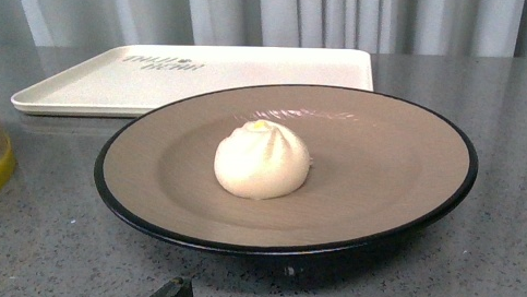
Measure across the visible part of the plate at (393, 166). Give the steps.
Real span ≈ 21.0 cm
Edge pixels: (95, 169), (476, 169)
Span in the image = 476 - 95 = 381 px
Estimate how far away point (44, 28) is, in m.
0.701
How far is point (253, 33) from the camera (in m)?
0.712
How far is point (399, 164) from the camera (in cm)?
29.0
